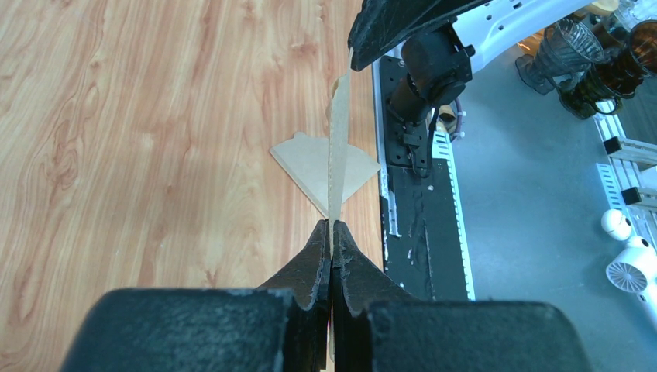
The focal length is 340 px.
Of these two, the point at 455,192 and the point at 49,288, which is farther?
the point at 455,192

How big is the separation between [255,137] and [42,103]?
9.09 inches

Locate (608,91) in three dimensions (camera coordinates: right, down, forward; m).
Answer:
(0.510, -0.181, 0.616)

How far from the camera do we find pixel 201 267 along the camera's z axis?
355mm

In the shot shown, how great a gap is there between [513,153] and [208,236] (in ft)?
1.66

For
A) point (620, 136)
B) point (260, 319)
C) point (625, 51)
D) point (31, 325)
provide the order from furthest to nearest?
point (620, 136), point (625, 51), point (31, 325), point (260, 319)

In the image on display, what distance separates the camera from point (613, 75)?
60.8 cm

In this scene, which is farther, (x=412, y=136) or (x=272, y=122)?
(x=412, y=136)

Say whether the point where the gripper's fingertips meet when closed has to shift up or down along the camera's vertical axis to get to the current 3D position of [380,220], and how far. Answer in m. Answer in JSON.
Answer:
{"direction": "down", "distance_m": 0.024}

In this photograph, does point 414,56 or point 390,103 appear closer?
point 414,56

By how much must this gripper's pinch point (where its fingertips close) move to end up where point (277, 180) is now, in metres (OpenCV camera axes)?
(-0.070, -0.028, 0.271)

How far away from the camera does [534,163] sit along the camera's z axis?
58.4cm

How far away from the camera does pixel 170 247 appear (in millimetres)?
353

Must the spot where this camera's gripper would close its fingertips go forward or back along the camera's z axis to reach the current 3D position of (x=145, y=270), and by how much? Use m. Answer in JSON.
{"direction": "forward", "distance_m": 0.188}

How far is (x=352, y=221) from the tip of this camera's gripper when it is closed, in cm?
28.6

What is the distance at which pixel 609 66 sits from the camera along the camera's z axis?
60.8 cm

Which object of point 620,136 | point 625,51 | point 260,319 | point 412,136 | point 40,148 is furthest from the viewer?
point 620,136

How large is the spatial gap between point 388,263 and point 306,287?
362 mm

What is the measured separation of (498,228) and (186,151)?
0.45 metres

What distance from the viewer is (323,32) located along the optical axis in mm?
542

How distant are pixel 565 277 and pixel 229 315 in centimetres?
61.6

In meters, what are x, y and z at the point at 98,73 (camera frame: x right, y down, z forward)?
(-0.283, -0.139, 0.396)

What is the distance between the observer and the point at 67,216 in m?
0.33

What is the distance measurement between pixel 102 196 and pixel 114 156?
0.05 metres

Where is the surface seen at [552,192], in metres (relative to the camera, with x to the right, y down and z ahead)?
(0.374, 0.006, 0.572)

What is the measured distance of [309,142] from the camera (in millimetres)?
454

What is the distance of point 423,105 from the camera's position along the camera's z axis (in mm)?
468
